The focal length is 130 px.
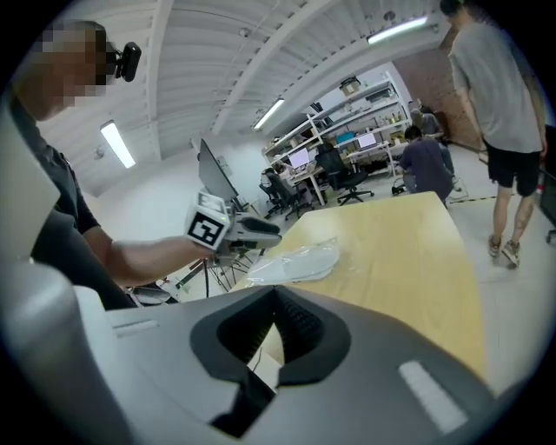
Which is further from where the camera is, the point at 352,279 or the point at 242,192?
the point at 242,192

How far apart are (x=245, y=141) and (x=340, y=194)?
3216 mm

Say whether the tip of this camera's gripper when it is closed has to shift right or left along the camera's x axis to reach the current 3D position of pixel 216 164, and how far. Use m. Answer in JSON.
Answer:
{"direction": "left", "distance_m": 0.603}

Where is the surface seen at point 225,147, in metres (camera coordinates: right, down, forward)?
(-1.430, -2.015, 3.223)

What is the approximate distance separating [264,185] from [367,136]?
2.295 m

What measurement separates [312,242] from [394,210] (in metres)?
0.315

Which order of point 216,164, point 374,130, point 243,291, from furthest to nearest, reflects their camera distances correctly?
point 374,130 > point 216,164 > point 243,291

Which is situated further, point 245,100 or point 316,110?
point 316,110

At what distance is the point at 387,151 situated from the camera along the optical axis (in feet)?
5.935

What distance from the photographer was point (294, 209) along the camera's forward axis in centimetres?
307.7

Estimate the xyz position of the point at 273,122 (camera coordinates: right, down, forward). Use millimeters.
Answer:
(-126, -3201, 3743)

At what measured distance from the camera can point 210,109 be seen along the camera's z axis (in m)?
2.058

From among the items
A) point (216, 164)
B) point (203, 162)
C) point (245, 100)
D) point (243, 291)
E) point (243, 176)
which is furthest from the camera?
point (243, 176)

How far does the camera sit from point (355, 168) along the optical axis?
203.8 centimetres

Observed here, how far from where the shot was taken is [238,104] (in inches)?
93.97

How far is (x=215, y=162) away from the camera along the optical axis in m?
1.189

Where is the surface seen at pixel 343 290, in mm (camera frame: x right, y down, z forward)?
(143, 152, 244)

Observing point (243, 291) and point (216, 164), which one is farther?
point (216, 164)

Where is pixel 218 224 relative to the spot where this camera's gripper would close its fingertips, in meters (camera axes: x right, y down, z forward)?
(-0.078, -0.046, 0.074)

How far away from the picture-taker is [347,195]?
2.131 meters

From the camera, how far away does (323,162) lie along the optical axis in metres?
2.097

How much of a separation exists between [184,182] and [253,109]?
8.563 ft

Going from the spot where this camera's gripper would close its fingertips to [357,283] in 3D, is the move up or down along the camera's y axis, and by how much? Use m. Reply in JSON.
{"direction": "down", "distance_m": 0.085}

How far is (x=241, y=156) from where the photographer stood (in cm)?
355.1

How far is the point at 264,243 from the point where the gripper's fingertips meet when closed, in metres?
0.161

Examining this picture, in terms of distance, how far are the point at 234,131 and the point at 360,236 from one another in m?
4.416

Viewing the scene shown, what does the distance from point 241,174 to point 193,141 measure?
5.056 feet
